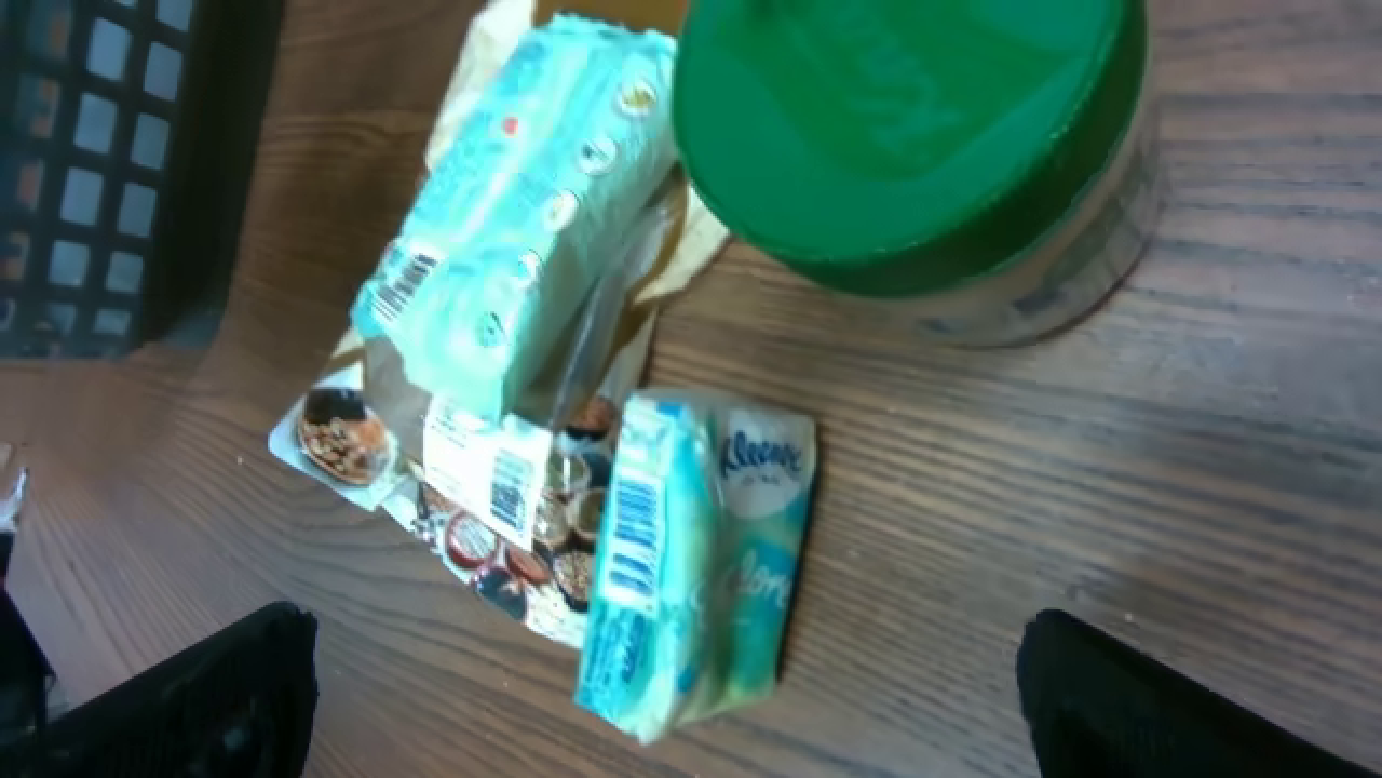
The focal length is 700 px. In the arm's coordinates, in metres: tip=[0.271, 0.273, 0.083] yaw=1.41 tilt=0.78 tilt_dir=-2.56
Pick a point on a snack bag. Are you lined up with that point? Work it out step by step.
Snack bag: pixel (707, 504)
Where the gripper would land if lowered vertically: (899, 566)
Gap right in the image ≈ -0.026 m
Gap up in the image ≈ 0.016 m
Image right, in the arm's axes = (cos(yaw), sin(yaw)) = (cos(1.41), sin(1.41)) = (0.160, 0.987)
Image up, in the arm's axes = (-sin(yaw), cos(yaw)) = (-0.987, 0.160)
Move = gap right × image right + gap up × image up = -0.026 × (0.160, 0.987) + 0.016 × (-0.987, 0.160) = (-0.020, -0.023) m
Goal = tip + move = (0.271, 0.273) + (-0.020, -0.023) = (0.251, 0.250) m
Distance to move = √((-0.020)² + (-0.023)²) = 0.030 m
Lined up (within 0.02 m)? 0.030 ≥ 0.02, so no
